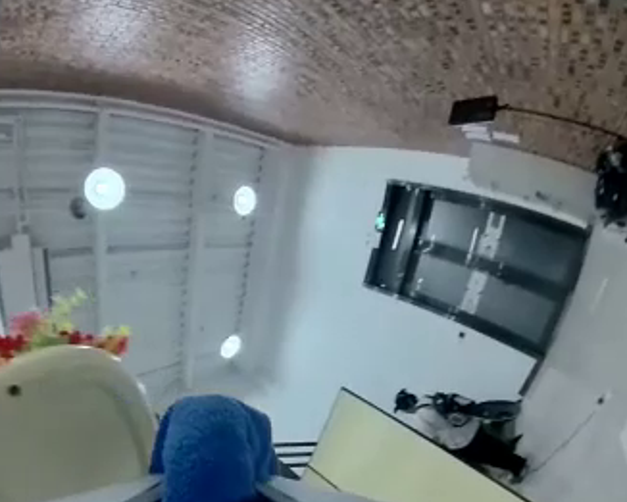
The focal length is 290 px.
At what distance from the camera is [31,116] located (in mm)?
2843

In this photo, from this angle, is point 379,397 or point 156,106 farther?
point 379,397

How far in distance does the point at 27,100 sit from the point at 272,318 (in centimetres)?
615.1

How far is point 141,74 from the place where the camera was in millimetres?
2847

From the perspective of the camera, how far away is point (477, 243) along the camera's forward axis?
15.493 feet

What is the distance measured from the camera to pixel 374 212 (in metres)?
5.551

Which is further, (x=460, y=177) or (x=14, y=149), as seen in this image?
(x=460, y=177)

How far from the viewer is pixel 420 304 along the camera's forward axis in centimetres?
511.4

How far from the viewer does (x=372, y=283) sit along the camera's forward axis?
5.582 metres

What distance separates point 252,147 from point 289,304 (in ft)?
11.537

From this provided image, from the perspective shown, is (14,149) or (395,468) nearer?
(395,468)

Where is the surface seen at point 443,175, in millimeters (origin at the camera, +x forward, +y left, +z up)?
(4913, -2082, 1232)

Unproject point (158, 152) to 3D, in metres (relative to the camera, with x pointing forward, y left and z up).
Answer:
(4.652, 2.526, 1.843)

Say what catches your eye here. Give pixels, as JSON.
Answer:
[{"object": "cloth", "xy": [212, 477]}]

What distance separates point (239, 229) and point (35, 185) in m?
4.187

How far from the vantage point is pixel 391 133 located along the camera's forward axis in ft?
14.789

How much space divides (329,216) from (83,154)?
4456mm

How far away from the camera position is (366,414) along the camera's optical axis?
2.090m
